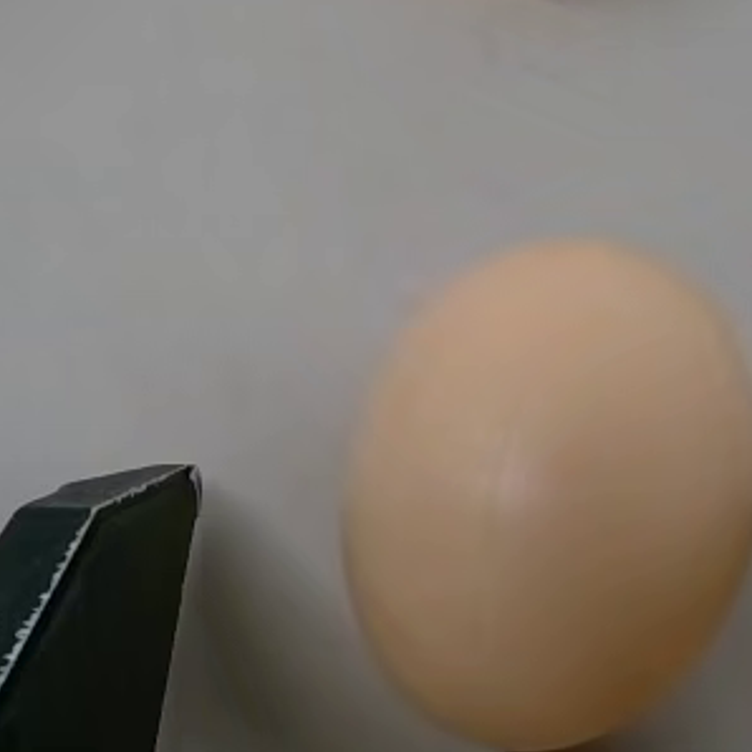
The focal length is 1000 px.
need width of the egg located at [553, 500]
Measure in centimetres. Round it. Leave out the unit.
4
